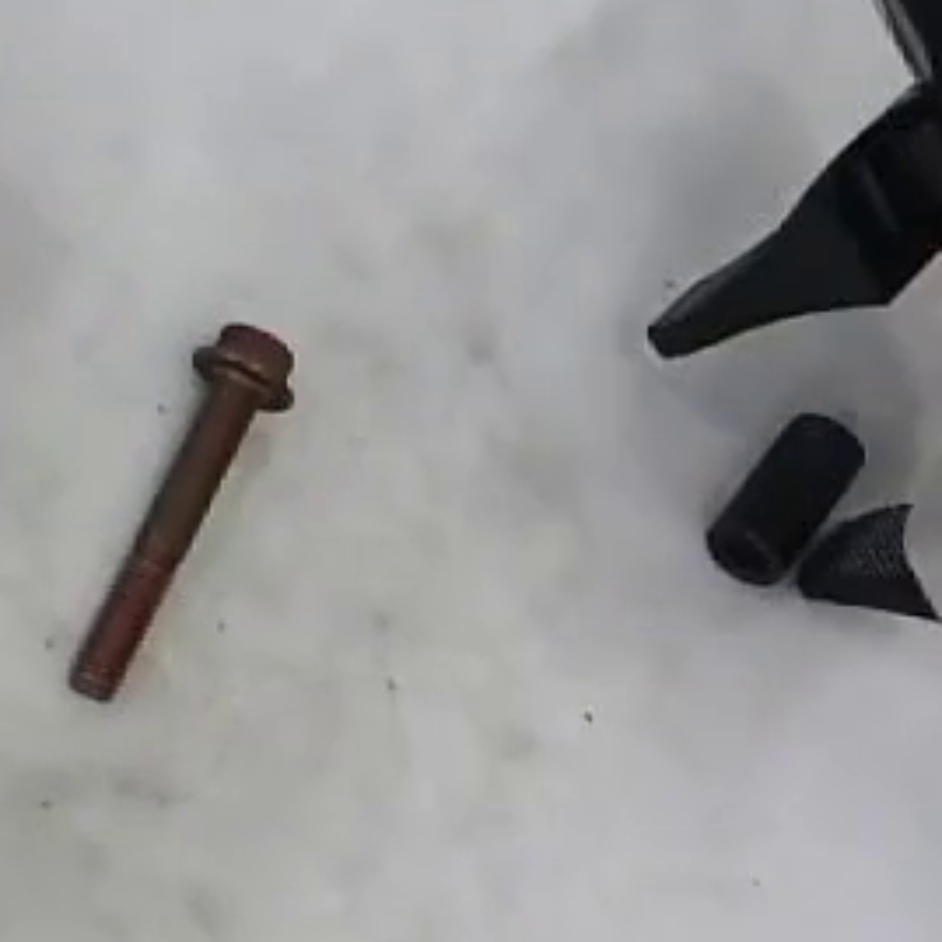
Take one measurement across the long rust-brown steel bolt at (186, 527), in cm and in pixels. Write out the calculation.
True size ~ 6.9 cm
Edges: (124, 686), (262, 333)
Size in the image = sqrt((262 - 124)**2 + (686 - 333)**2) = 379 px
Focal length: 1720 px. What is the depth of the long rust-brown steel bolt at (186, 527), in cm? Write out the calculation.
Distance = focal length * true size / size in the image = 1720 * 6.9 / 379 = 31.3 cm
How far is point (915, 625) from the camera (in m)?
0.375
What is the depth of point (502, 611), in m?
0.342
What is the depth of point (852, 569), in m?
0.344
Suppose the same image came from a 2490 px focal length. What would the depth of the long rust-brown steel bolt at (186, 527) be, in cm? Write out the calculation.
Distance = focal length * true size / size in the image = 2490 * 6.9 / 379 = 45.3 cm
